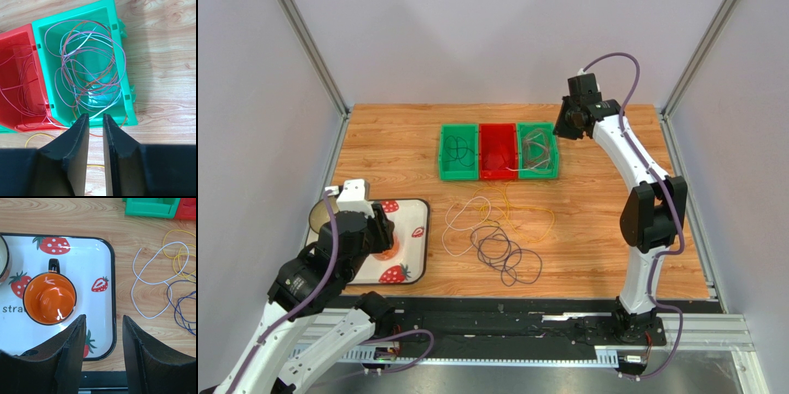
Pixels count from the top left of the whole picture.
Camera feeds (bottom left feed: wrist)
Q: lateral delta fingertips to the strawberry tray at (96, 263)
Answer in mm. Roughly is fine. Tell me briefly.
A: 22 millimeters left, roughly.
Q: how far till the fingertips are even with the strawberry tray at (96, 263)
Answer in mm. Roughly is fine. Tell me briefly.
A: Something like 234 millimeters.
